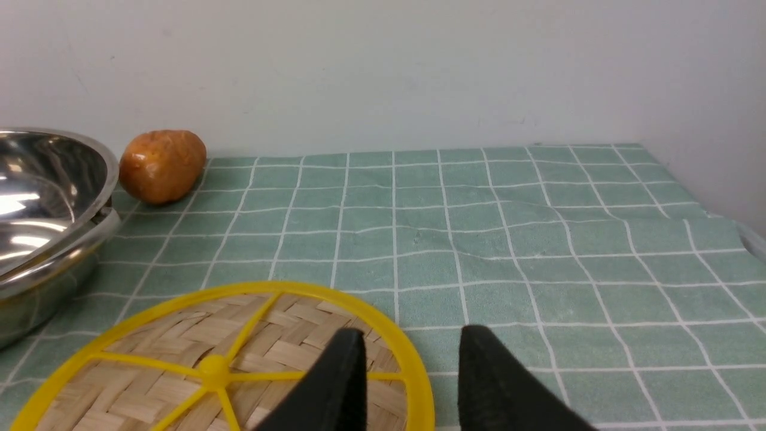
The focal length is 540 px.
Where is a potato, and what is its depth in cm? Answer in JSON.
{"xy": [161, 165], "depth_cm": 47.3}
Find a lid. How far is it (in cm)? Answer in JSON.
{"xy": [215, 366], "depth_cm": 28.6}
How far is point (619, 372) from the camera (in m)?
0.321
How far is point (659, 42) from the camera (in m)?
0.518
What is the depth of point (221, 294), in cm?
37.1
